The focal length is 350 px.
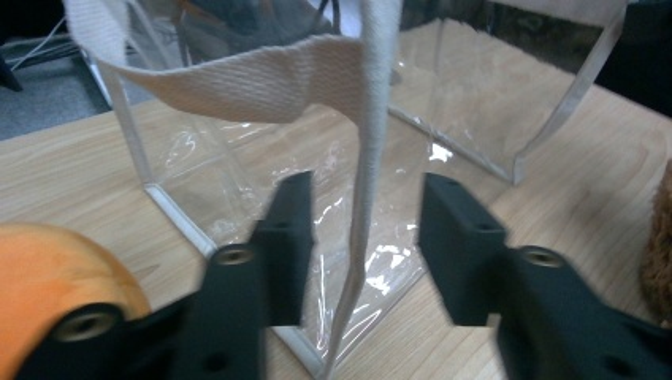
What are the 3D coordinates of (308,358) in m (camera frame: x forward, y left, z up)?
(0.199, 0.016, -0.097)

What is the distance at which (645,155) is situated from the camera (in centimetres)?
36.5

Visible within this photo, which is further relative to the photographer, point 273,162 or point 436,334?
point 273,162

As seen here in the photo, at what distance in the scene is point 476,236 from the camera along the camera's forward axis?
7.7 cm

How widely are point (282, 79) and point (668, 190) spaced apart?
27.2cm

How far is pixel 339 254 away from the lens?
24.9cm

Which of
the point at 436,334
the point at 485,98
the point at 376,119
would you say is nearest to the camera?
the point at 376,119

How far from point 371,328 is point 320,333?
3.2cm

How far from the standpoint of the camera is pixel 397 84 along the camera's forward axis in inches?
16.48

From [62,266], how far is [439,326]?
0.199 m

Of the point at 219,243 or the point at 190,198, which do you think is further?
the point at 190,198

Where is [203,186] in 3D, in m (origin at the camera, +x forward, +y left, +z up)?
(0.282, 0.109, 0.004)

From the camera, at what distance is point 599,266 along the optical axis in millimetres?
262

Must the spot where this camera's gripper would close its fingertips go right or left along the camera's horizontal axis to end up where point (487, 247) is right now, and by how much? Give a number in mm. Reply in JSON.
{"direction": "right", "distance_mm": 25}

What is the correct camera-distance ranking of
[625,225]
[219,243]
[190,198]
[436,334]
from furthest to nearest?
[625,225]
[190,198]
[219,243]
[436,334]

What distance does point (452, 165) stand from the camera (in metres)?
0.326

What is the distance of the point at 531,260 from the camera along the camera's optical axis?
0.070 meters

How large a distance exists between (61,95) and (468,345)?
5.541 feet

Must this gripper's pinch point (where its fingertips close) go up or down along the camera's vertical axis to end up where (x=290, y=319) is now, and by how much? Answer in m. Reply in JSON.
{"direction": "down", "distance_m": 0.024}

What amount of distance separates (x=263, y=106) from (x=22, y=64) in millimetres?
1944

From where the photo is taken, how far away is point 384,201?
0.942ft

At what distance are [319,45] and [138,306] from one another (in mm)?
119

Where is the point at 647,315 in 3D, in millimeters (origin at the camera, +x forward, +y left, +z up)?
(237, -216, -87)

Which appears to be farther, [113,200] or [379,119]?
[113,200]

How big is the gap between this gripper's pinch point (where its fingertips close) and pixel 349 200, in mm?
171

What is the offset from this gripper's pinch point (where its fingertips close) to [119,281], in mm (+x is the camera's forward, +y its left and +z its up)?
(16, 92, -27)

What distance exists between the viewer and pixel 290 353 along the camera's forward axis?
0.658ft
